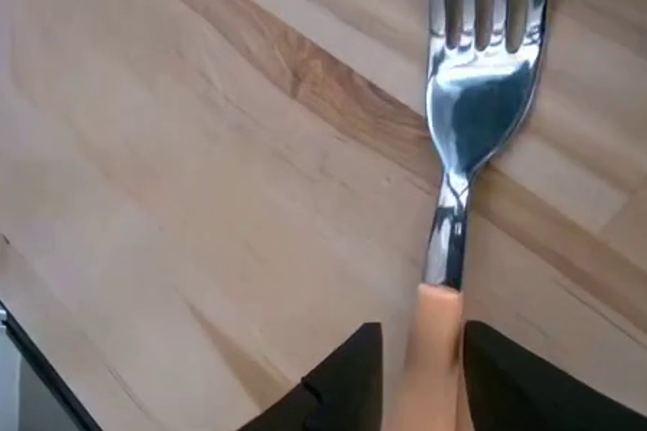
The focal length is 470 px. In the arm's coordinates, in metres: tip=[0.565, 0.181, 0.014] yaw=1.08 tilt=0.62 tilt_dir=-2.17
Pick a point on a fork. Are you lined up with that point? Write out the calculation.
Fork: pixel (469, 101)
Going straight down, the gripper lands at: (437, 334)
Offset right in the picture ≈ 0.003 m
Offset up in the picture ≈ 0.052 m
Picture right, in the arm's axes = (cos(yaw), sin(yaw)) = (cos(1.08), sin(1.08)) = (0.471, 0.882)
Picture up, in the arm's axes = (-sin(yaw), cos(yaw)) = (-0.882, 0.471)
Move = offset right × picture right + offset up × picture up = 0.003 × (0.471, 0.882) + 0.052 × (-0.882, 0.471) = (-0.044, 0.027) m
Target = tip + move = (0.565, 0.181) + (-0.044, 0.027) = (0.521, 0.208) m
Distance to move = √((-0.044)² + 0.027²) = 0.052 m
Lined up (within 0.02 m)? 0.052 ≥ 0.02, so no
